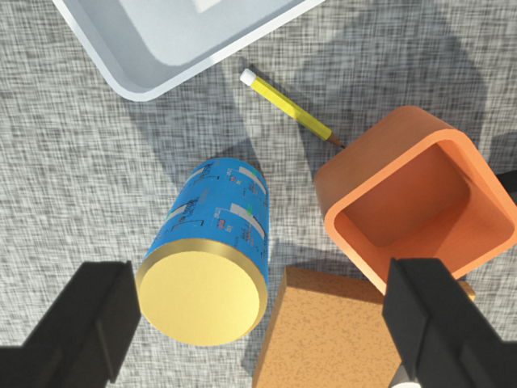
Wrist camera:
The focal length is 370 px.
How far sideways, vertically and forward or back is the pencil from the tool tip? No need to be exact.
Answer:
Right 0.02 metres; up 0.01 metres; forward 0.18 metres
How big is the gap between the gripper tips and the box at pixel column 325, row 335? No need to be exact.
Answer:
Approximately 0.24 metres
what sideways move puts the gripper in line with the can? No need to be exact.
Answer:
Left 0.02 metres
How far must the arm move sideways so the gripper is aligned with the bin at pixel column 415, row 198? No need to be exact.
Answer:
Right 0.12 metres
Could you tell me how far to the left or right point column 6, row 77 is from the fingers? No need to be exact.
Answer:
Left 0.18 metres
After going 0.1 metres forward, am I still short of the bin at pixel column 415, row 198? Yes or no?
Answer:
Yes
Is point column 187, row 197 less than 0.1 metres away from the gripper tips or not? Yes or no?
Answer:
No
remaining TCP advance to the can? No need to be exact.
Answer:
Approximately 0.06 metres
